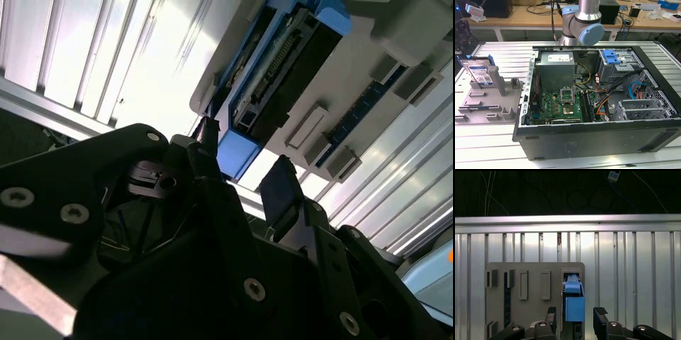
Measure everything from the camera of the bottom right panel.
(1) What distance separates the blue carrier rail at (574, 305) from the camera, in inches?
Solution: 6.4 in
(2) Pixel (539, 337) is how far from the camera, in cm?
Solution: 9.7 cm
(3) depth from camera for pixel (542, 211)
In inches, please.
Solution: 45.8 in
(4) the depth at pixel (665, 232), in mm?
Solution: 325 mm
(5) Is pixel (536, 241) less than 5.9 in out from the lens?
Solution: Nope
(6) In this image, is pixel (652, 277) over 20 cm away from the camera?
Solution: Yep
